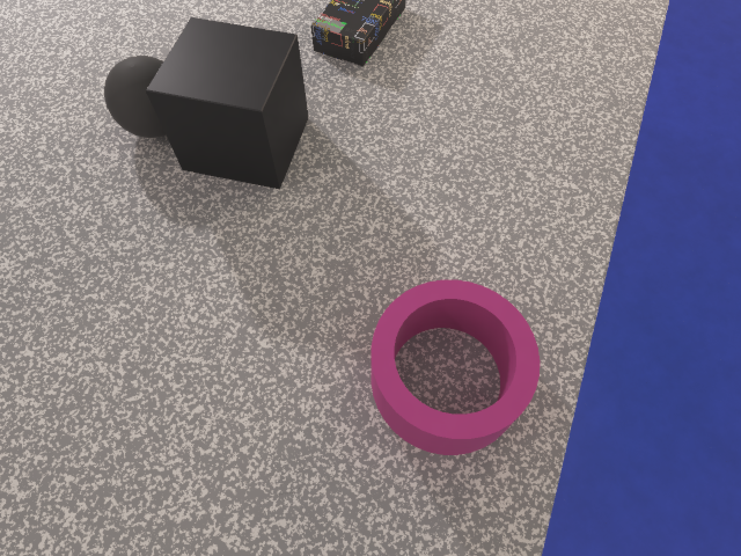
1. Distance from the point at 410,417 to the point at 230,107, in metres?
around 0.246 meters
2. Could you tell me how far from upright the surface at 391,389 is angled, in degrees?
around 90°
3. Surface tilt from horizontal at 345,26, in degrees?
around 0°
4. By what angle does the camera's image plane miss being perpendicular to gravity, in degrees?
around 29°
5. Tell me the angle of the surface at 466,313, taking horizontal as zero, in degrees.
around 90°
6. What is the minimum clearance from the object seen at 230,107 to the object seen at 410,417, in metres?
around 0.156 meters
